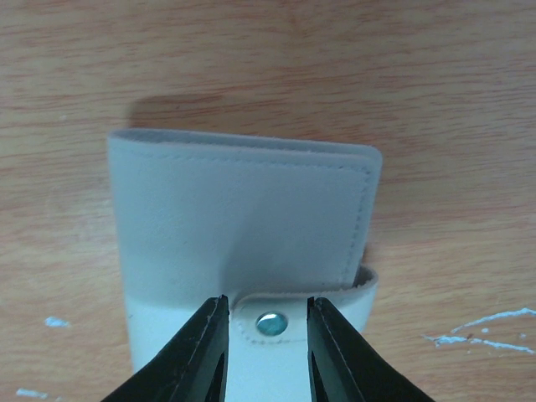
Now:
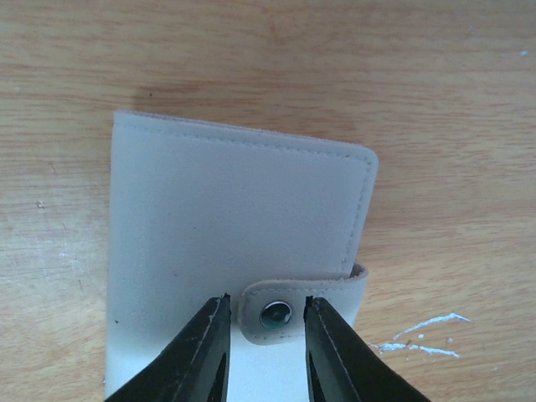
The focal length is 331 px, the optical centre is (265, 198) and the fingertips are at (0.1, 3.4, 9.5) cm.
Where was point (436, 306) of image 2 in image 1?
[504, 300]
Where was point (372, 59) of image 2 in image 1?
[413, 37]
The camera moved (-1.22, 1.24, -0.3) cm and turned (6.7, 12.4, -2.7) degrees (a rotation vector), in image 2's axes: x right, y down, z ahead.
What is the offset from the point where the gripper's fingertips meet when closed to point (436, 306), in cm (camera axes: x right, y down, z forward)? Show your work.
Same point in image 1: (504, 300)
Lens distortion: small
Without the rotation = (504, 300) rotated by (-6.7, -12.4, 2.7) degrees = (410, 338)
Disparity in y = 338 - 306 = 32 px
Pixels from centre = 338 - 198 = 140 px
Depth = (focal length · move down - pixels from centre · move ahead) / disparity = (331 · 1.24 - 140 · (-0.3)) / 32 = (410.44 - (-42)) / 32 = 452.44 / 32 = 14.1 cm
Right of the camera = (x - centre x) · depth / focal length = (436 - 265) · 14.1 / 331 = 7.3 cm
Down from the camera = (y - centre y) · depth / focal length = (306 - 198) · 14.1 / 331 = 4.6 cm
From the fingertips = (right, down, depth) - fingertips = (7.3, 4.6, 14.1) - (0.1, 3.4, 9.5) = (7.2, 1.2, 4.6) cm
Between the fingers? no
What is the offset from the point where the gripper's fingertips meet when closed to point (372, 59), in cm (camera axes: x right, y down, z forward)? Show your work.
Same point in image 1: (413, 37)
Lens distortion: small
Without the rotation = (413, 37) rotated by (-6.7, -12.4, 2.7) degrees = (335, 96)
Disparity in x = 335 - 372 = -37 px
Pixels from centre = 335 - 265 = 70 px
Depth = (focal length · move right - pixels from centre · move ahead) / disparity = (331 · (-1.22) - 70 · (-0.3)) / (-37) = (-403.82 - (-21)) / (-37) = -382.82 / (-37) = 10.3 cm
Right of the camera = (x - centre x) · depth / focal length = (372 - 265) · 10.3 / 331 = 3.3 cm
Down from the camera = (y - centre y) · depth / focal length = (59 - 198) · 10.3 / 331 = -4.3 cm
From the fingertips = (right, down, depth) - fingertips = (3.3, -4.3, 10.3) - (0.1, 3.4, 9.5) = (3.2, -7.7, 0.8) cm
Between the fingers? no
